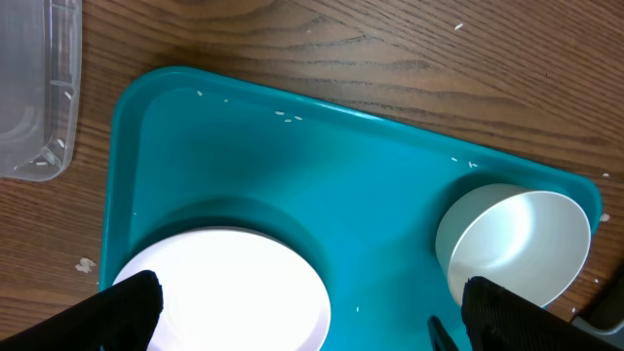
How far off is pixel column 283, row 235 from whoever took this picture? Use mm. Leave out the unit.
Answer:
271
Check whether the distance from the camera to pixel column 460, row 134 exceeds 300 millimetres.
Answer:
No.
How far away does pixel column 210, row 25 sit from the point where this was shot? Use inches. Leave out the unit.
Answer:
8.3
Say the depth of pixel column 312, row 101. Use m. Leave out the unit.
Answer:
0.230
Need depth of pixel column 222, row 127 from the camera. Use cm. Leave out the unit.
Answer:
23.5
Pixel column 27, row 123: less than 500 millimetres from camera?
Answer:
Yes.
